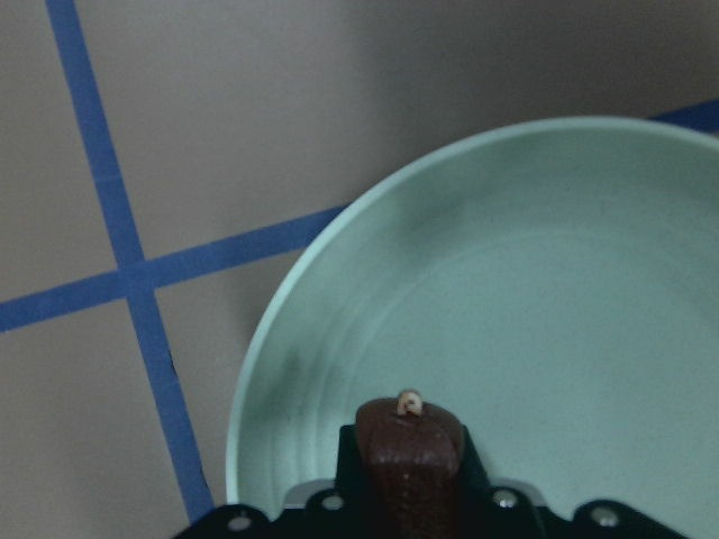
- Which object, the surface at (x=635, y=134) or the surface at (x=110, y=422), has more distance to the camera? Reply in plain English.
- Ranking the surface at (x=635, y=134) and the surface at (x=110, y=422) by depth, the farther comes out as the surface at (x=110, y=422).
- Estimate the camera's range to the surface at (x=149, y=158). Reply in plain English.
- The camera depth at the surface at (x=149, y=158) is 17.2 cm.
- camera to the surface at (x=636, y=240) distance pls
Reply in plain English.
- The distance from the camera to the surface at (x=636, y=240) is 15.9 cm.
- What distance separates the surface at (x=194, y=231) from the camera? Reply in plain English.
- Looking through the camera, the surface at (x=194, y=231) is about 17.2 cm away.
- What depth would a depth sensor at the camera report for the surface at (x=73, y=355)? Reply in plain English.
- Along the camera's viewing axis, the surface at (x=73, y=355) is 17.6 cm out.
- Estimate depth: the surface at (x=192, y=414). Reply in plain English.
- The distance between the lens and the surface at (x=192, y=414) is 17.4 cm.
- Estimate the true distance between the surface at (x=73, y=355) and the surface at (x=192, y=414). Reply in plain English.
- Between the surface at (x=73, y=355) and the surface at (x=192, y=414), the distance is 4.5 cm.
